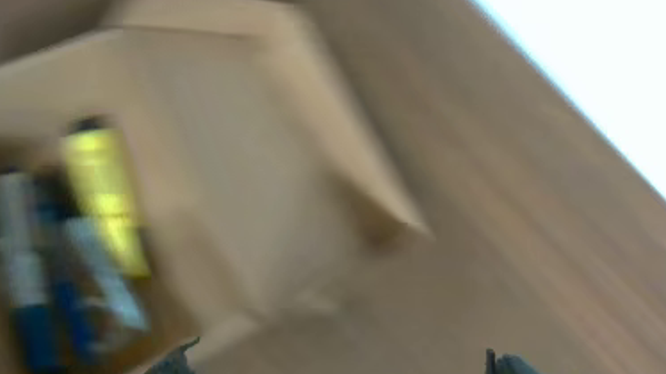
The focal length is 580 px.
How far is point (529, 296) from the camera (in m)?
0.45
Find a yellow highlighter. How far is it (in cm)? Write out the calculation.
Position in the image: (91, 145)
Edge pixels: (80, 207), (131, 193)
Span in the image = sqrt((131 - 80)^2 + (207 - 193)^2) = 53 px
Real span: about 3.6 cm
Depth = focal length * real span / span in the image = 580 * 3.6 / 53 = 39.4 cm
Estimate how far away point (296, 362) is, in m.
0.40
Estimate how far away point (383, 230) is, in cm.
44.1
